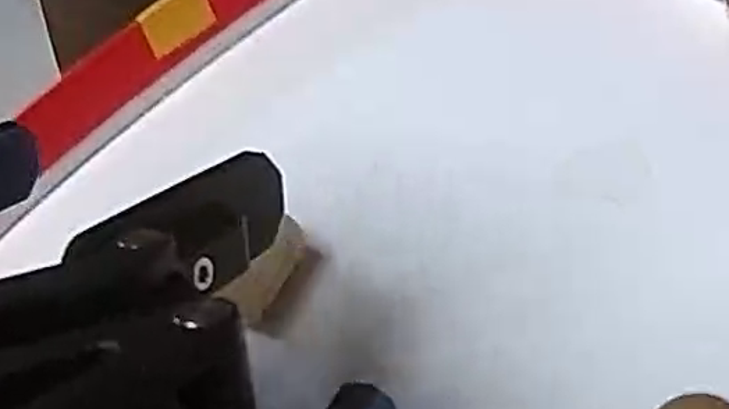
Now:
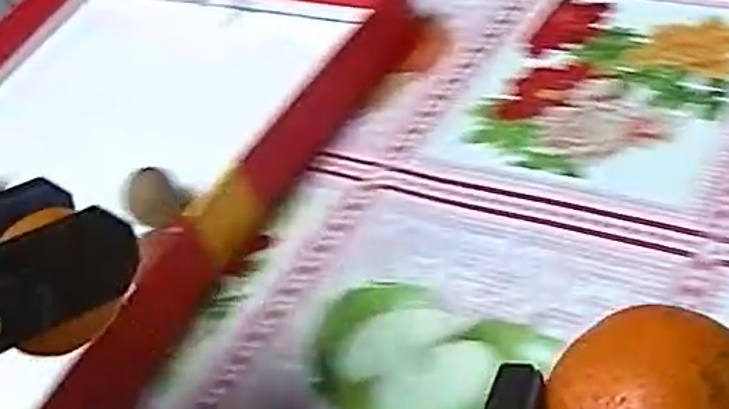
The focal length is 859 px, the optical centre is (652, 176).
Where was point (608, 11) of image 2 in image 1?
out of view
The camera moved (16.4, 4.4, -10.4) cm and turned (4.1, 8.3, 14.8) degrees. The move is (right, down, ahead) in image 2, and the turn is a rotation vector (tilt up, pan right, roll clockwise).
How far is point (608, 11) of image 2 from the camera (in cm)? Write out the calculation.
Same point in image 1: out of view, so can't triangulate
Estimated depth ≈ 28.8 cm
